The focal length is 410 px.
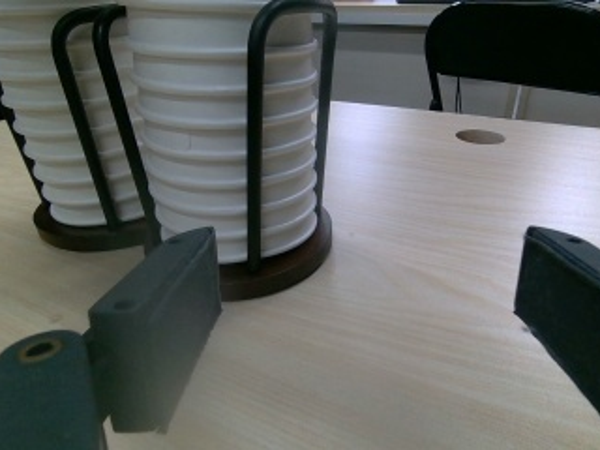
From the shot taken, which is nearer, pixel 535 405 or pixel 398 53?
pixel 535 405

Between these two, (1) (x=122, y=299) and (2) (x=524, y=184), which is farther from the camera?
(2) (x=524, y=184)

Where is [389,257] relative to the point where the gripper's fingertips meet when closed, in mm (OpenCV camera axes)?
(33, 13, 120)

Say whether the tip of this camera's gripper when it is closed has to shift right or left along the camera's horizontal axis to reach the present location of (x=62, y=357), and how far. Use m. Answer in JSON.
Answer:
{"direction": "left", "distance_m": 0.053}

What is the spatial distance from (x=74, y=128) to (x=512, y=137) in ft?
1.26

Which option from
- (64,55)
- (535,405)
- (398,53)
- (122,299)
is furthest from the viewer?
(398,53)

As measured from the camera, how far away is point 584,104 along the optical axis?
1.27 m

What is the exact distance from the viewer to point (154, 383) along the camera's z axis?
7.1cm

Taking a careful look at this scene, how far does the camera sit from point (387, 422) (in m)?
0.14

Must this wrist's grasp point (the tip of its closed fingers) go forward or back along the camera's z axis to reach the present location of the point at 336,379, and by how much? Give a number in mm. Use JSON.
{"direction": "forward", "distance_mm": 50}

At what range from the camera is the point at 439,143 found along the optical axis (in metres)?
0.40

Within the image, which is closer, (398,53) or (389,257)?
(389,257)

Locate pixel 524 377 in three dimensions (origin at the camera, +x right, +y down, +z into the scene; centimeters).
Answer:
(8.9, 6.1, 15.5)

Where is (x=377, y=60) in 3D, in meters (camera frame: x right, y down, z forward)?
(0.296, -0.621, 1.519)

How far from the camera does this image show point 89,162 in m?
0.23

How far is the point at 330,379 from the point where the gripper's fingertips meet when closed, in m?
0.07

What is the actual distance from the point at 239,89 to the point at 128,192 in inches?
4.74

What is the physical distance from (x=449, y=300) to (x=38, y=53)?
0.770 feet

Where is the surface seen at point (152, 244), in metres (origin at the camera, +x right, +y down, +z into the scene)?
(-0.081, 0.011, 0.233)

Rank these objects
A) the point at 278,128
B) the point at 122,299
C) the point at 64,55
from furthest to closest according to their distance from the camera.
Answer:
the point at 64,55
the point at 278,128
the point at 122,299

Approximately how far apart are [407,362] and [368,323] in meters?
0.03

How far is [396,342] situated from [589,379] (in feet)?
0.35

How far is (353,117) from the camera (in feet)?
1.61

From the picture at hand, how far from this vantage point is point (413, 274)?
0.22 m

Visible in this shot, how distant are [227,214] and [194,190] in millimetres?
19

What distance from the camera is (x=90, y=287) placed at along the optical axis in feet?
0.74

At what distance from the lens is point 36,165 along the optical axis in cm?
24.9
